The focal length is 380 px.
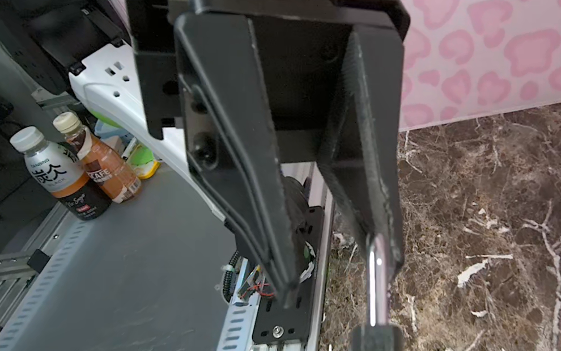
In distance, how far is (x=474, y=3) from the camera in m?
0.554

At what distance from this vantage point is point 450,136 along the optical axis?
1.927 feet

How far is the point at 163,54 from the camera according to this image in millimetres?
156

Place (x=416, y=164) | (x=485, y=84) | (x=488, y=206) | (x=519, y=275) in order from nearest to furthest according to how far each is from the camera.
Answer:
(x=519, y=275), (x=488, y=206), (x=416, y=164), (x=485, y=84)

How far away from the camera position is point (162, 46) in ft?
0.507

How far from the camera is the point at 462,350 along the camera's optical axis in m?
0.359

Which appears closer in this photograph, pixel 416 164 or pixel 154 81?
pixel 154 81

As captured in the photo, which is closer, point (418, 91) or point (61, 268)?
point (418, 91)

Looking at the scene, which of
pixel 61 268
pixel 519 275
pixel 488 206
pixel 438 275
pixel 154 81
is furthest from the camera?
pixel 61 268

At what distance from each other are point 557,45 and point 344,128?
62.1cm

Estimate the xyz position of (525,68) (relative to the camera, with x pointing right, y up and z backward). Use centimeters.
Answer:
(42.3, 17.5, -59.1)

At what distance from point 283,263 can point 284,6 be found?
0.262ft

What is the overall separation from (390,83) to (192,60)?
62 millimetres

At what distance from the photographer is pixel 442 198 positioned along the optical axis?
1.663 feet

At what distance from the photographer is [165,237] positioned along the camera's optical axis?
68.2 cm

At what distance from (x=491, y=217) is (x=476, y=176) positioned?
7.7cm

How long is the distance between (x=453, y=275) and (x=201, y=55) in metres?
0.406

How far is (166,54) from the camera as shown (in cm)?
15.6

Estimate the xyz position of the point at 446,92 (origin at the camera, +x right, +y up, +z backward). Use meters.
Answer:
(0.304, 0.143, -0.655)

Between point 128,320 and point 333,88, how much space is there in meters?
0.534

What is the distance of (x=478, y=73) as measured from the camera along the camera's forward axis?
0.618 m

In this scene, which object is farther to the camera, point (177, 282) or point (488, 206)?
point (177, 282)

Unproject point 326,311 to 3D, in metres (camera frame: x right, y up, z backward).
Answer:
(0.059, -0.158, -0.465)
